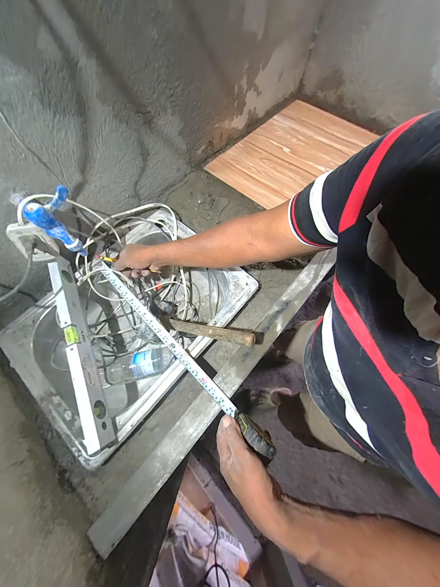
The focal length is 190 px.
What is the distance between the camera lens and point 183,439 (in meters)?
0.373

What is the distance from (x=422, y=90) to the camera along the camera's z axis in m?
0.683

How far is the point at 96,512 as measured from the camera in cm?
36.7

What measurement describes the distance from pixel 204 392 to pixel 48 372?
37.1cm

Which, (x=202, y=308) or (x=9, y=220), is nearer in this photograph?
(x=9, y=220)

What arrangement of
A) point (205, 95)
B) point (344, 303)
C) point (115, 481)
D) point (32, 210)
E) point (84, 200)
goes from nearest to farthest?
1. point (344, 303)
2. point (32, 210)
3. point (115, 481)
4. point (84, 200)
5. point (205, 95)

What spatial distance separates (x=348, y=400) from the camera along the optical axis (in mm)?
294

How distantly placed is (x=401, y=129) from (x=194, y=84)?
0.561 m

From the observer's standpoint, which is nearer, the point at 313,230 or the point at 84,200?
the point at 313,230

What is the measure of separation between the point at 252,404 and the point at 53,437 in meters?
1.052

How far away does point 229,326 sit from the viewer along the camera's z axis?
504 mm

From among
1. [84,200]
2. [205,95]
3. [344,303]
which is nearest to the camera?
[344,303]

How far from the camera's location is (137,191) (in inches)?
22.56

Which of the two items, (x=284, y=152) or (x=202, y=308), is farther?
(x=284, y=152)

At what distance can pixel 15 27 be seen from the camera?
26.3 cm

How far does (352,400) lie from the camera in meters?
0.287

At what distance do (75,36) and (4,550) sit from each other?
2.480 ft

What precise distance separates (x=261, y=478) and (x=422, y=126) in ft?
1.437

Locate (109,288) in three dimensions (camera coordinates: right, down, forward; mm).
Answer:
(-343, -14, 586)

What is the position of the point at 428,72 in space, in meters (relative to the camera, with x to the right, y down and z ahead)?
(0.702, -0.742, 0.639)

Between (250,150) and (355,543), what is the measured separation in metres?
0.989

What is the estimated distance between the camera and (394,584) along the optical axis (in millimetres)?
208

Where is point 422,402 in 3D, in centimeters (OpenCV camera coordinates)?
(19.9, 10.7, 18.7)
